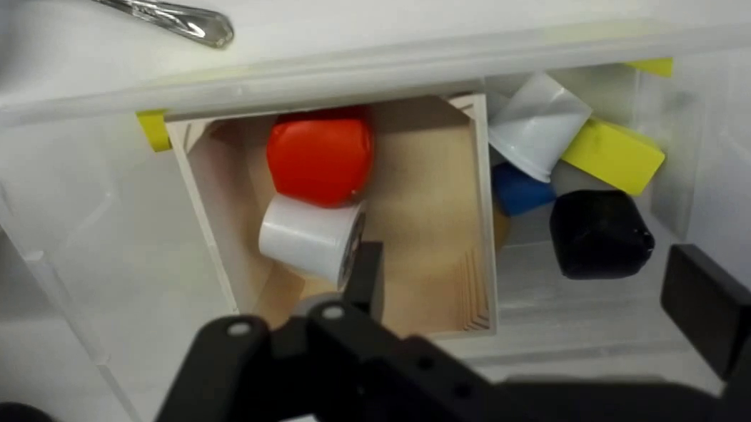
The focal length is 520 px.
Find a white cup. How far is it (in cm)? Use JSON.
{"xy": [535, 125], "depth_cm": 26.6}
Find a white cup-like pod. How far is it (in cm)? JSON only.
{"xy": [310, 234], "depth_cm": 26.1}
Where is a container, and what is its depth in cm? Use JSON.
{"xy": [123, 244], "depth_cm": 35.9}
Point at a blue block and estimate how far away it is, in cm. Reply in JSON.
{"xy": [522, 193], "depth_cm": 31.6}
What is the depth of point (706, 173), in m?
0.286
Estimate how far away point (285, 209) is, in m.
0.262
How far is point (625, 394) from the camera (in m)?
0.093
